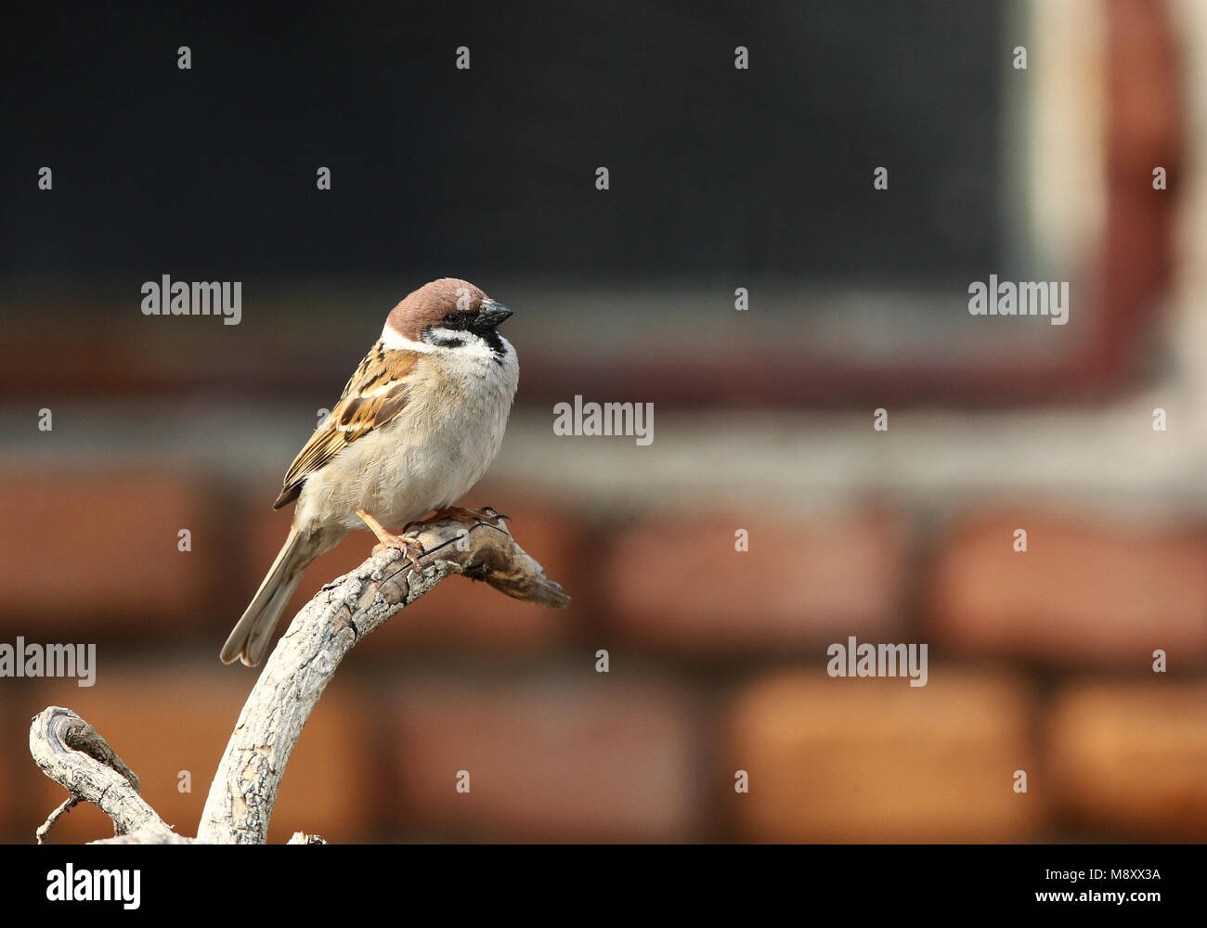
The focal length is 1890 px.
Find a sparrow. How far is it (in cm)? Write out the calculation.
Location: (395, 441)
Opposite edges: (232, 662), (496, 303)
Apparent size = √((496 - 232)² + (662 - 303)²) = 446 px
Real size ≈ 14.0 cm
Depth = focal length × real size / apparent size = 1890 × 14.0 / 446 = 59.3 cm
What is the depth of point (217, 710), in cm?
68.9
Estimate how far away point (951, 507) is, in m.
0.70
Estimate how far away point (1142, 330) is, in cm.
70.5
